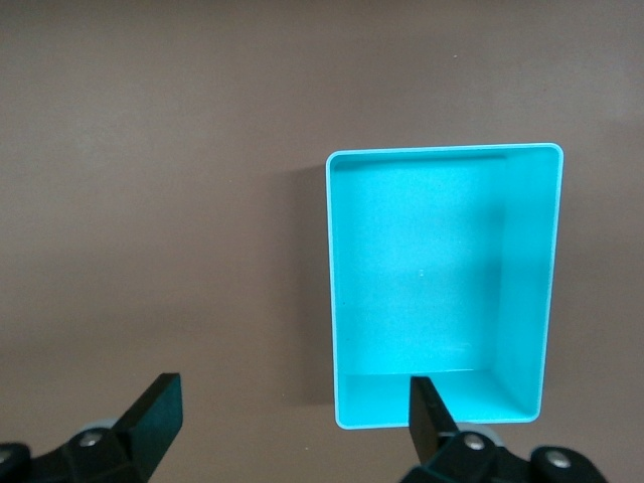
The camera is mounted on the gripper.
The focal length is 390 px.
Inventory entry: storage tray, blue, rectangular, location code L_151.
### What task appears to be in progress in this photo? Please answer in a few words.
Possibly reaching towards a container.

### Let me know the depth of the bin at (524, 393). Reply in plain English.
Around 17.9 inches.

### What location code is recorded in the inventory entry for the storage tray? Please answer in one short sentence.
The recorded location code is L_151.

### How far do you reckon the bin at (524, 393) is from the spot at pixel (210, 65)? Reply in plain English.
Around 21.4 inches.

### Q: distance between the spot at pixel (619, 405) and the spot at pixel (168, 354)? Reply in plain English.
~25.5 inches

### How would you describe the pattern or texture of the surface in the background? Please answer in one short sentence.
The surface is a plain, mostly smooth brownish grey without any bold pattern.

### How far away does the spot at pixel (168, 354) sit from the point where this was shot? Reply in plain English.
Looks like 21.3 inches.

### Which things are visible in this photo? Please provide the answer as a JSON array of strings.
["blue rectangular tray", "black gripper fingers", "brownish-grey surface"]

